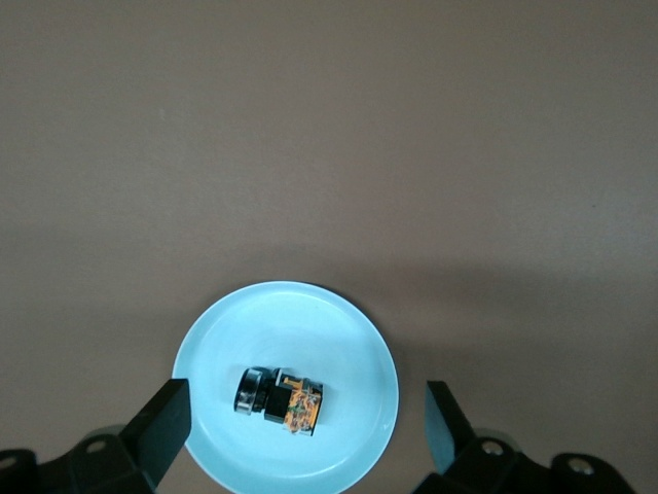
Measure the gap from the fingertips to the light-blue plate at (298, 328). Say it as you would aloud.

seven inches

